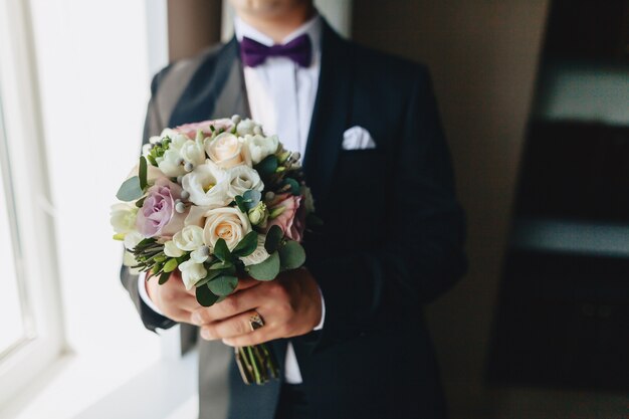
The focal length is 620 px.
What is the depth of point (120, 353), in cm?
127.1
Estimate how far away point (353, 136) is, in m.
0.978
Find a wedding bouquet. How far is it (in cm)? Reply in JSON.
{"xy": [216, 214], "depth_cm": 73.3}
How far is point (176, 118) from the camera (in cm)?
101.8
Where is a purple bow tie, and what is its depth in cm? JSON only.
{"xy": [285, 50], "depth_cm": 98.8}
